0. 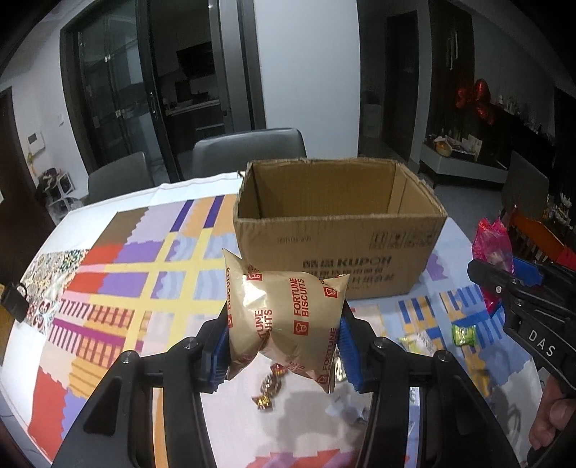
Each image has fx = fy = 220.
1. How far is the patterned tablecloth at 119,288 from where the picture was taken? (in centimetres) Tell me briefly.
Around 34.1 cm.
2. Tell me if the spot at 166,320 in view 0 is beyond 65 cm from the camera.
no
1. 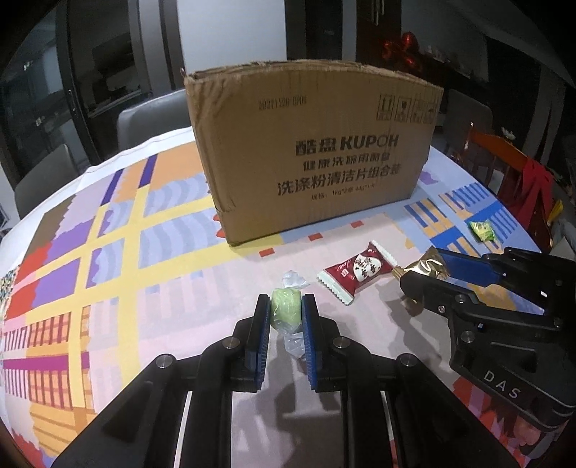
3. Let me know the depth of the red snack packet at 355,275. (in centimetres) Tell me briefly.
16.5 cm from the camera.
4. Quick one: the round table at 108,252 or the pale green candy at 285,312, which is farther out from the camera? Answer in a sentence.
The round table is farther.
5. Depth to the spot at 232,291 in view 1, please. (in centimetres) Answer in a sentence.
It's roughly 18.0 cm from the lens.
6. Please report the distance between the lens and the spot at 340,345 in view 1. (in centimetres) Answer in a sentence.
The depth is 7.4 cm.
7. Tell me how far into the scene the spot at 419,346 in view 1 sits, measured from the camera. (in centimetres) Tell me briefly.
Somewhere near 13.9 cm.
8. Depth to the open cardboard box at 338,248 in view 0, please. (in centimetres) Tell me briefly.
Roughly 22.2 cm.
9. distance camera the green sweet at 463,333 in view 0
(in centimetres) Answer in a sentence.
That's 22.0 cm.
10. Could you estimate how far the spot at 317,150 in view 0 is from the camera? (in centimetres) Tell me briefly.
Depth: 134.2 cm.
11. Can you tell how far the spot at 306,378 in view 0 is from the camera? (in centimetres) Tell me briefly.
Somewhere near 22.7 cm.
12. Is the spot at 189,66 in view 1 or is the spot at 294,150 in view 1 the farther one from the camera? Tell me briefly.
The spot at 189,66 in view 1, I'd say.
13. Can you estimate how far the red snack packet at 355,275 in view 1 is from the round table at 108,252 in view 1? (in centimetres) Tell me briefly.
Close to 28.1 cm.
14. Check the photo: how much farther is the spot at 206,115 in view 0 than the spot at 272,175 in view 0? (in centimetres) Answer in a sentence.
It's 239.5 cm deeper.
